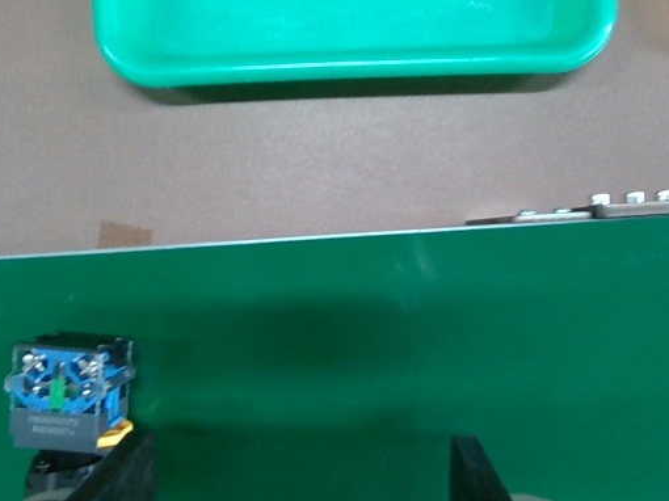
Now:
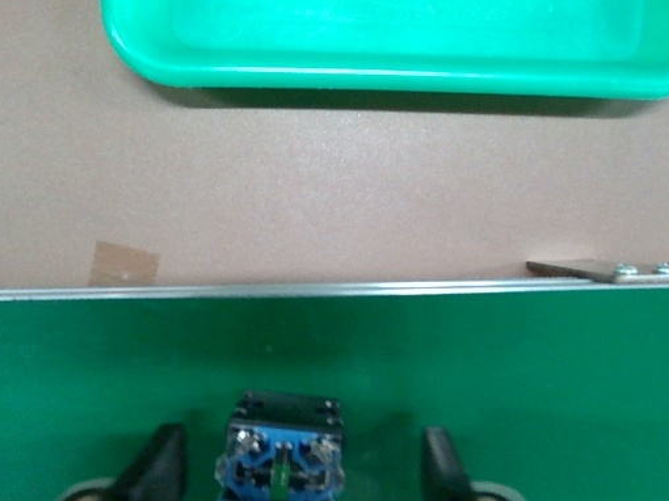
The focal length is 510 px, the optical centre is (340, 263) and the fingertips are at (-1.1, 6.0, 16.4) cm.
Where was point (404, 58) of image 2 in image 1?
[346, 52]
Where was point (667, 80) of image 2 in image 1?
[572, 54]
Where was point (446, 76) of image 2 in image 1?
[381, 64]
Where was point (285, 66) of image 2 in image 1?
[244, 65]
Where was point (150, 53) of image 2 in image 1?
[134, 61]
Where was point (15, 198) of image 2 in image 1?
[32, 189]
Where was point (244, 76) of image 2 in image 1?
[212, 75]
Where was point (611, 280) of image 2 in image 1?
[511, 220]
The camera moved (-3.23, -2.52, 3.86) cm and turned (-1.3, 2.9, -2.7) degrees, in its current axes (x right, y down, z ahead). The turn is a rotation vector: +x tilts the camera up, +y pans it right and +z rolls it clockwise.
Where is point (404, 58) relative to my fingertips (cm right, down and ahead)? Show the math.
In image 1: (346, 52)
Lens distortion: small
With the camera's turn undone = (346, 52) rotated by (1.3, -2.9, 2.7) degrees = (330, 38)
Disparity in x = 330 - 404 = -74 px
Pixels from centre = 330 - 340 = -10 px
Depth = (focal length * move right - pixels from centre * move ahead) / disparity = (510 * (-3.23) - (-10) * 3.86) / (-74) = (-1647.3 - (-38.6)) / (-74) = -1608.7 / (-74) = 21.7 cm
Right of the camera = (x - centre x) * depth / focal length = (404 - 340) * 21.7 / 510 = 2.7 cm
Down from the camera = (y - centre y) * depth / focal length = (58 - 263) * 21.7 / 510 = -8.7 cm
Offset = (right, down, depth) - fingertips = (2.7, -8.7, 21.7) - (-1.1, 6.0, 16.4) = (3.8, -14.7, 5.3) cm
Between the fingers? no
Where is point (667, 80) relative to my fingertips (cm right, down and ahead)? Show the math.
In image 1: (572, 54)
Lens distortion: small
With the camera's turn undone = (572, 54) rotated by (1.3, -2.9, 2.7) degrees = (553, 56)
Disparity in x = 553 - 667 = -114 px
Pixels from centre = 553 - 340 = 213 px
Depth = (focal length * move right - pixels from centre * move ahead) / disparity = (510 * (-3.23) - 213 * 3.86) / (-114) = (-1647.3 - 822.18) / (-114) = -2469.48 / (-114) = 21.7 cm
Right of the camera: about 14.1 cm
Down from the camera: about -7.9 cm
Offset = (right, down, depth) - fingertips = (14.1, -7.9, 21.7) - (-1.1, 6.0, 16.4) = (15.2, -13.9, 5.3) cm
Between the fingers? no
